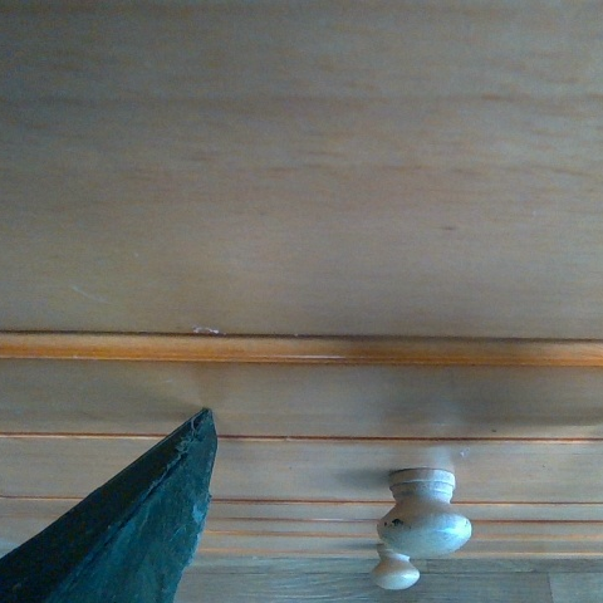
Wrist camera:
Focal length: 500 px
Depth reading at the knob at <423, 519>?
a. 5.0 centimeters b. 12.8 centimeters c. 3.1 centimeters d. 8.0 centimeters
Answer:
b.
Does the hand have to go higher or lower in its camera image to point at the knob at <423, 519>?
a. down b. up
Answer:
a.
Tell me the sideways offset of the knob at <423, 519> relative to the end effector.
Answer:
0.6 centimeters right.
